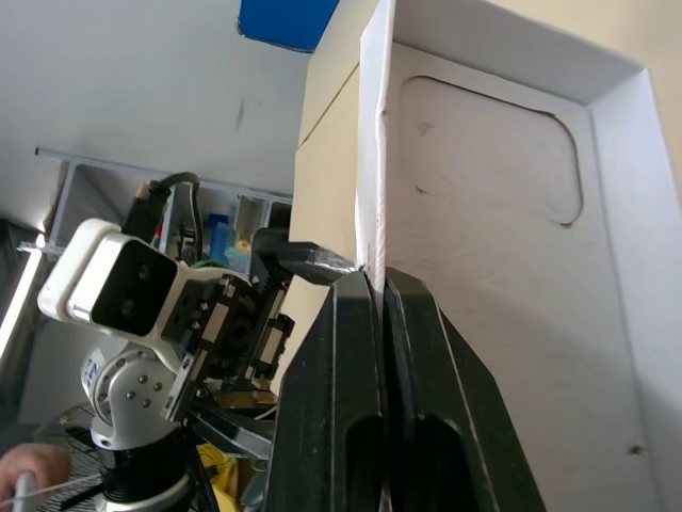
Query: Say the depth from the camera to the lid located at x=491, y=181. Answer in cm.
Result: roughly 13.3 cm
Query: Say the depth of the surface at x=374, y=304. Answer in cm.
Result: roughly 7.3 cm
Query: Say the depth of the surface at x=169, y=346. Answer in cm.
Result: roughly 20.4 cm
